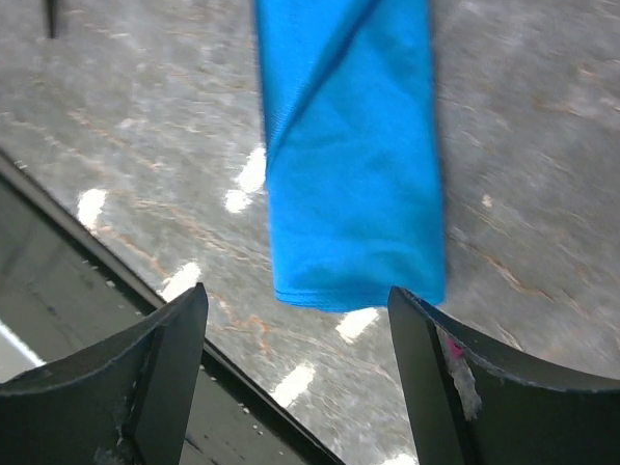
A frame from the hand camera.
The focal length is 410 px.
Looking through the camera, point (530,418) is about 0.058m away.
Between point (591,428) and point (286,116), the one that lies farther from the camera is point (286,116).
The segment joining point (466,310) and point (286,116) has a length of 0.140m.
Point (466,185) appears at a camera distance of 0.203m.
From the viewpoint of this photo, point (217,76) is 0.226m away.
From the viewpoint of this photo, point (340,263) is 0.212m away.
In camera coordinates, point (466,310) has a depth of 0.220m.
